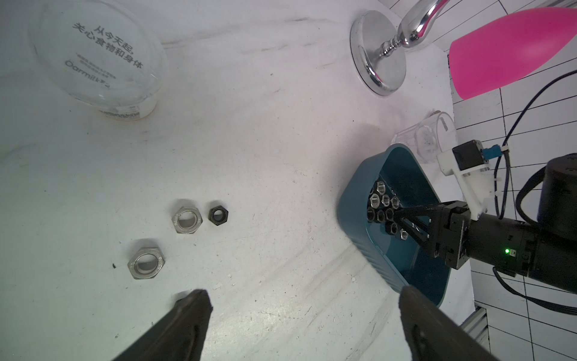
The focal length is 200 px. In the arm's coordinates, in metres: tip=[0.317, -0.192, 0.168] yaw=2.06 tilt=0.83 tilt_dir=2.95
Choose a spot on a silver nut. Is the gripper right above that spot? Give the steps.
Silver nut: at (147, 262)
Where the gripper would land: (219, 249)
Offset right in the image ≈ -0.063 m
Offset up in the image ≈ -0.005 m
Image right, in the arm's axes = (cos(yaw), sin(yaw)) = (cos(2.06), sin(2.06)) = (-0.470, 0.883)
Image up, in the arm's axes = (-sin(yaw), cos(yaw)) = (-0.883, -0.470)
Move = offset right · image right + offset up · image up = -0.063 · (-0.470, 0.883) + (-0.005) · (-0.883, -0.470) = (0.034, -0.053) m
Goal = tip + move = (0.317, -0.192) + (0.034, -0.053) = (0.351, -0.245) m
Distance to move = √(0.034² + (-0.053)²) = 0.063 m
Lined up (within 0.02 m)? 0.063 ≥ 0.02, so no
